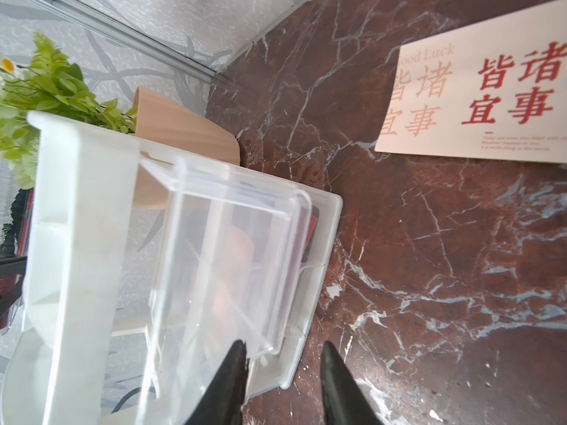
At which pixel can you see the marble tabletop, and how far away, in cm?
(464, 258), 17.7 cm

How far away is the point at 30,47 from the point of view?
1.668 ft

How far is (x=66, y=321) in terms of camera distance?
150 mm

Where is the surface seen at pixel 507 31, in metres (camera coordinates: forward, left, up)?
(0.171, -0.158, 0.119)

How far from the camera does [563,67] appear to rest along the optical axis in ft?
0.489

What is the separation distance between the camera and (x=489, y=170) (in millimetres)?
172

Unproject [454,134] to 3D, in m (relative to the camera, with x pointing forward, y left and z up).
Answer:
(0.188, -0.133, 0.056)

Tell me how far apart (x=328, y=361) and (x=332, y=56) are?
327 mm

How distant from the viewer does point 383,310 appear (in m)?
0.218

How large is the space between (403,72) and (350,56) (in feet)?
0.268

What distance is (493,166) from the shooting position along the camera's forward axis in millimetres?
170

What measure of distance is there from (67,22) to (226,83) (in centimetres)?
36.6

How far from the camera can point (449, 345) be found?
0.177m

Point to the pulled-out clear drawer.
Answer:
(228, 239)

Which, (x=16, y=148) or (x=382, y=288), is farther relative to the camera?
(x=16, y=148)

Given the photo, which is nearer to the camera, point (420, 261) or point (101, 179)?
point (101, 179)

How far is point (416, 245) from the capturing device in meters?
0.203

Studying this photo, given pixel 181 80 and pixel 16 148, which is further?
pixel 181 80

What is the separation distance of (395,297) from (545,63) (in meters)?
0.182
